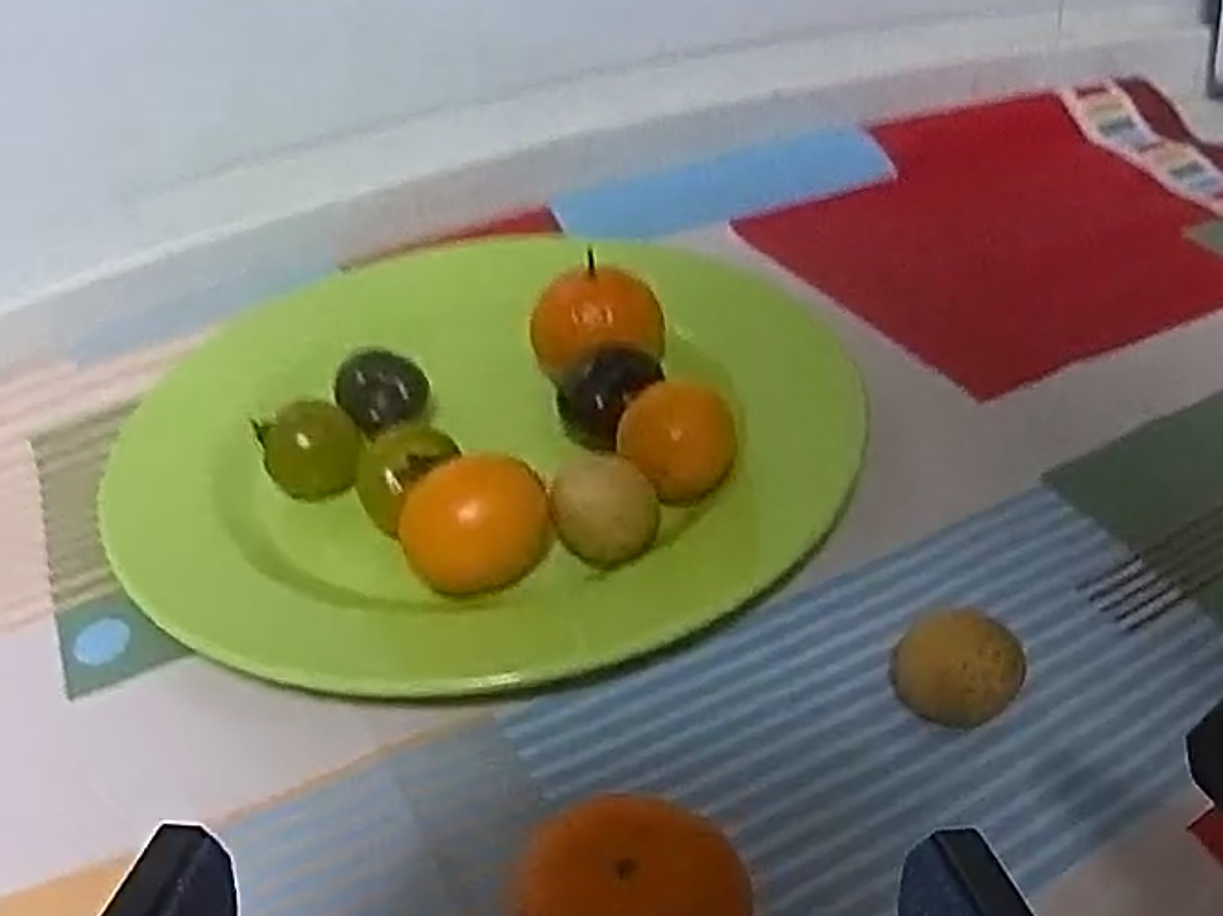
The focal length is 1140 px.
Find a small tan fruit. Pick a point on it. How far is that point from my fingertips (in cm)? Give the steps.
Where the fingertips would meet: pixel (564, 845), depth ≈ 13.1 cm
Small tan fruit: pixel (954, 667), depth ≈ 22.9 cm
Ahead = object depth − fingertip depth = 22.9 − 13.1 = 9.8 cm
Right of the fingertips ≈ 8.2 cm
Down from the fingertips ≈ -1.0 cm
Distance = √(ahead² + right² + down²) = √(9.8² + 8.2² + (-1.0)²) = 12.8 cm
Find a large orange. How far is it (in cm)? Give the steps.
Location: (584, 309)
Edge pixels: (530, 322), (657, 297)
Size in pixels = √((657 − 530)² + (322 − 297)²) = 129 px
Physical size ≈ 3.9 cm
Distance from the camera = focal length × physical size / size in pixels = 1140 × 3.9 / 129 = 34.5 cm
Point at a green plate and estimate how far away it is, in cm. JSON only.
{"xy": [287, 591], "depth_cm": 28.2}
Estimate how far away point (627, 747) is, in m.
0.25
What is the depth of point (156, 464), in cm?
32.2
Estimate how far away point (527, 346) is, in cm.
37.0
